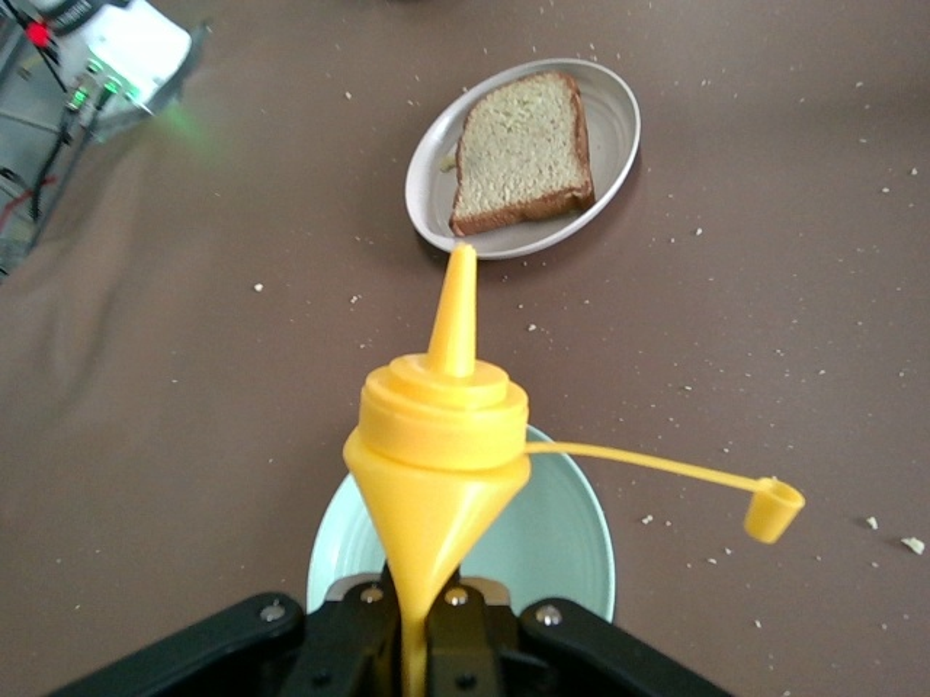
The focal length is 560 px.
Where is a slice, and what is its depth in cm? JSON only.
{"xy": [520, 156], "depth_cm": 44.5}
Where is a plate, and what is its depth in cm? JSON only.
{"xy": [612, 109], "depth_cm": 43.4}
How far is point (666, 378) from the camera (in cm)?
34.7
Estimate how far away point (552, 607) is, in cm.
11.0
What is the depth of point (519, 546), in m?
0.338
